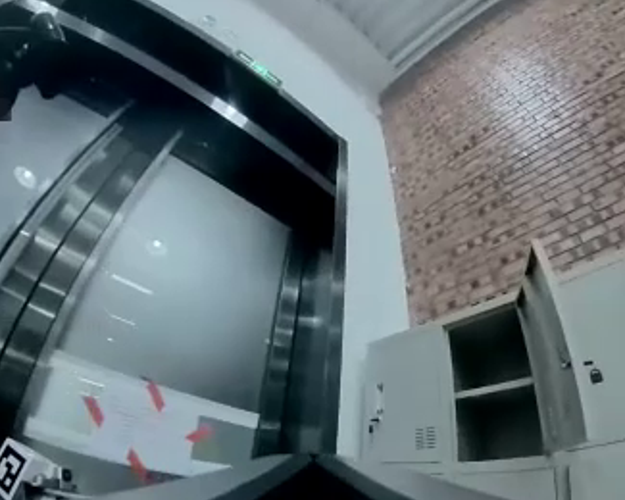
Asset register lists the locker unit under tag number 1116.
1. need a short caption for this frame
Tilted wrist-camera view of a dark-framed glass door beside a brick wall and an open locker.
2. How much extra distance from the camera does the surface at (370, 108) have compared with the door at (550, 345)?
around 259.3 centimeters
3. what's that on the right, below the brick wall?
It's a set of pale metal lockers, one of them standing open.
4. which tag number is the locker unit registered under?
The locker unit is registered under tag number 1116.
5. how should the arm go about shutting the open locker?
Push its door gently until it's flush.
